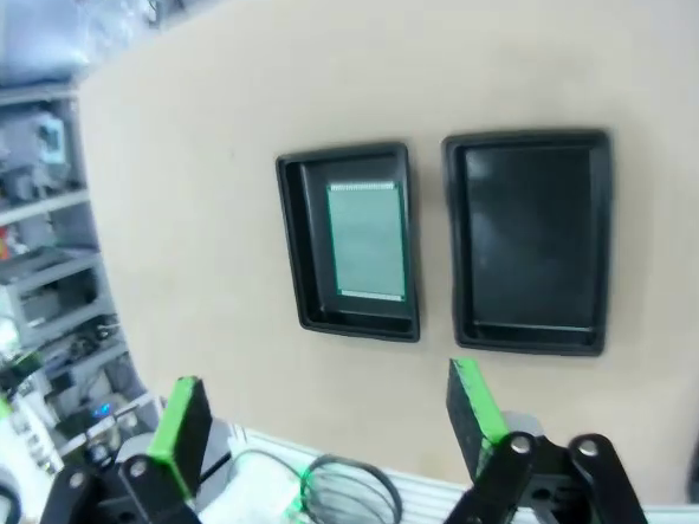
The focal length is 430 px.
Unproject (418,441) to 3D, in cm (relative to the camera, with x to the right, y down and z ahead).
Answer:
(8.1, 21.3, 47.5)

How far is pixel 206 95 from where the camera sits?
0.47 meters

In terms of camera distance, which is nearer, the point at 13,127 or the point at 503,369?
the point at 503,369

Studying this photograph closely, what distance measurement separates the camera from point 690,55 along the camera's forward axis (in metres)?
0.24

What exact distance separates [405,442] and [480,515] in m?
0.45

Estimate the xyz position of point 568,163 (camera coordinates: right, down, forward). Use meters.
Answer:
(0.180, -0.081, 0.316)

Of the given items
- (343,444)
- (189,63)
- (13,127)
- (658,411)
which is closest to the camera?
(658,411)

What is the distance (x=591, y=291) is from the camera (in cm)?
33.5

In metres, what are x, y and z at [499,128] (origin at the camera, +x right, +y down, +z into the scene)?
(0.127, -0.114, 0.337)

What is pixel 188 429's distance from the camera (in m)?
0.12

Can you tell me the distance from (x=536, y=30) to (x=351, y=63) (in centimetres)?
17.4

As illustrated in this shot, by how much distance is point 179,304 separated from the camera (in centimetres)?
60.6

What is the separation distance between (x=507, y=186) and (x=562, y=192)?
0.05 m

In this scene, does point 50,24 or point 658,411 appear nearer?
point 658,411

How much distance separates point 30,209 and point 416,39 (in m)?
2.09

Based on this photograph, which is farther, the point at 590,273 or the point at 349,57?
the point at 349,57

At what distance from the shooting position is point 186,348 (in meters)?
0.63

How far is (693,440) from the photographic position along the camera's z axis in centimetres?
31.3

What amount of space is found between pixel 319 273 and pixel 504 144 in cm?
23.7

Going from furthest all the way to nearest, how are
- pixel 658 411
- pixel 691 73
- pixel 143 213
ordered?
pixel 143 213 > pixel 658 411 > pixel 691 73

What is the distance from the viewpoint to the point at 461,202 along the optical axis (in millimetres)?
354

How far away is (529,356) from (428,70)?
0.927ft

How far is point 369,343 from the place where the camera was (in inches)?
18.32
